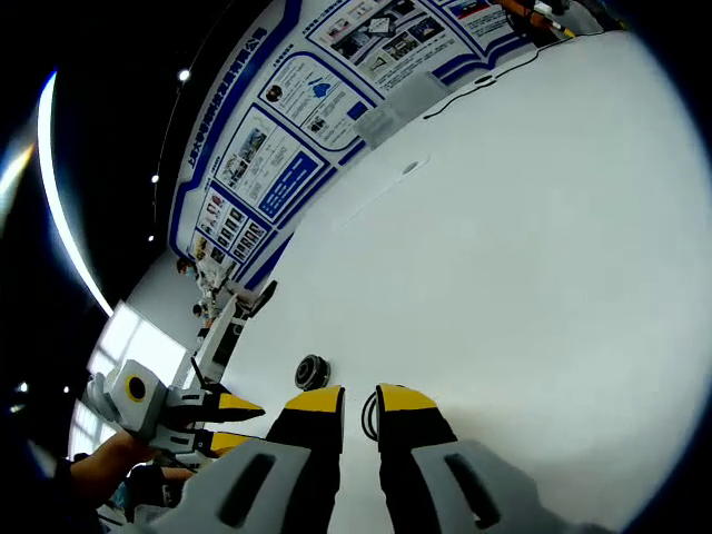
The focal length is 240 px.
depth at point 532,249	13.5 cm
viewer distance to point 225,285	213.1 cm
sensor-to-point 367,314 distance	24.7 cm
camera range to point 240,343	64.2 cm
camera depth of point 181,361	292.4 cm
